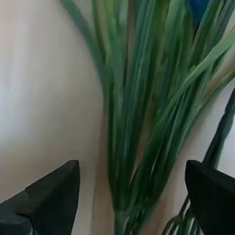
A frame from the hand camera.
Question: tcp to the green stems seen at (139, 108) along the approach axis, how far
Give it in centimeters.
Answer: 1.5 cm

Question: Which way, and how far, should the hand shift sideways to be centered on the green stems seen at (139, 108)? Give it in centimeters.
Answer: right: 0.3 cm

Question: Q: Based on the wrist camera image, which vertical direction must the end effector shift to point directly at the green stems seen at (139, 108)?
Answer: up

